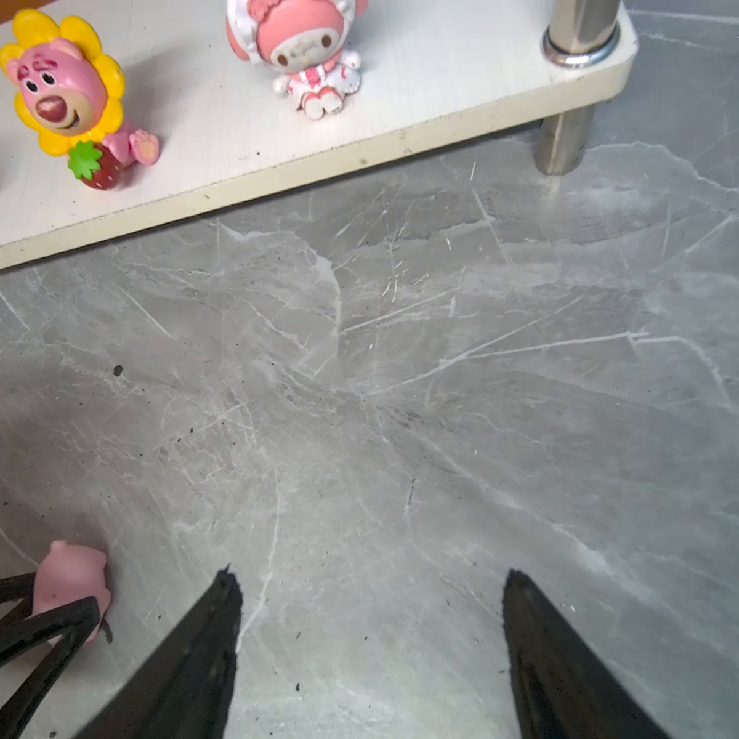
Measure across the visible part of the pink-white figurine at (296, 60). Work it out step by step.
Physical size ≈ 5.2 cm
Edges: (244, 60), (360, 60)
Size in pixels = 360 - 244 = 116 px
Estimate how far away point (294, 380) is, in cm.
23.9
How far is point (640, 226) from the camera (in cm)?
21.6
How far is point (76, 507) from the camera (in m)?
0.250
